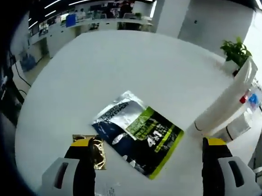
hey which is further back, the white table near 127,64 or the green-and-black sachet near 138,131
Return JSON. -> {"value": "white table"}
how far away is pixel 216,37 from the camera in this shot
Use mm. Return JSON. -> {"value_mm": 1276}
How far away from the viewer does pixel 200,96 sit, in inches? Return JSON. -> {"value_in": 9.7}
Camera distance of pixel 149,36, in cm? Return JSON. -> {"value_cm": 64.3}
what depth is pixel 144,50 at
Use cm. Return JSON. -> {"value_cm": 41.9}
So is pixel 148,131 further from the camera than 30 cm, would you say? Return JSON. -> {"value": false}
